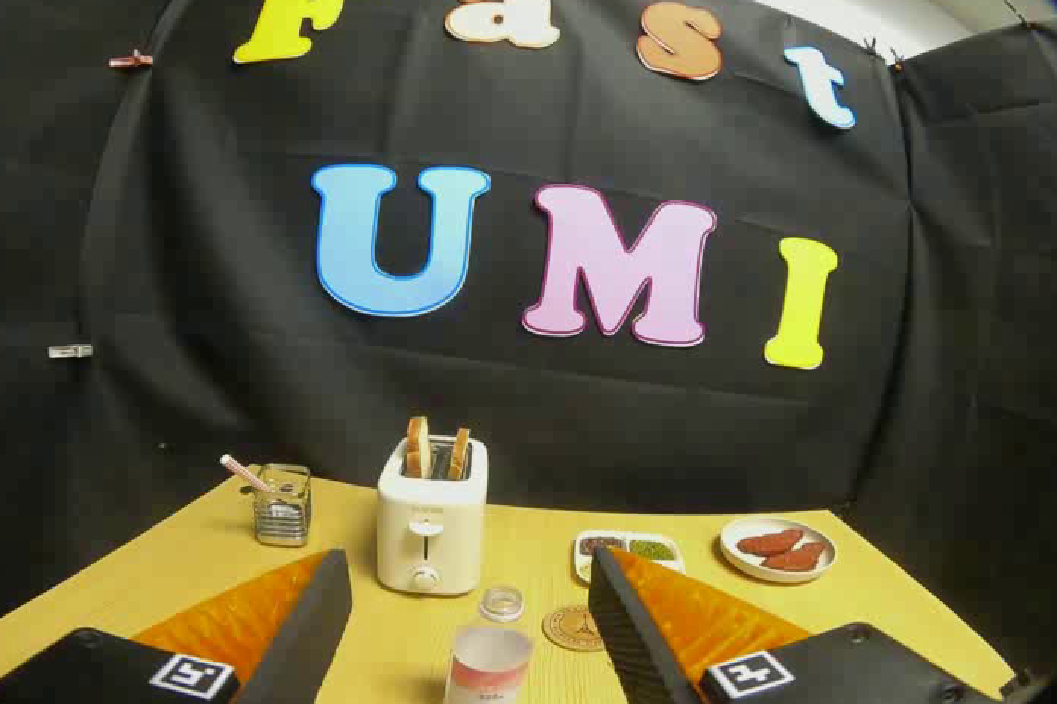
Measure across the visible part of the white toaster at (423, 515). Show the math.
Physical span ~ 11.3 cm
Edges: (378, 514), (483, 518)
Span in pixels = sqrt((483 - 378)**2 + (518 - 514)**2) = 105 px
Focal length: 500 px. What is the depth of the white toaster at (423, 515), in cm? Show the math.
Depth = focal length * physical span / span in pixels = 500 * 11.3 / 105 = 53.8 cm
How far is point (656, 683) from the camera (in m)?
0.072
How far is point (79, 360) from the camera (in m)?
0.779
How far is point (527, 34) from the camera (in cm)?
78.9
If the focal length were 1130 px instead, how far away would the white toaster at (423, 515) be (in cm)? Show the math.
Depth = focal length * physical span / span in pixels = 1130 * 11.3 / 105 = 121.6 cm
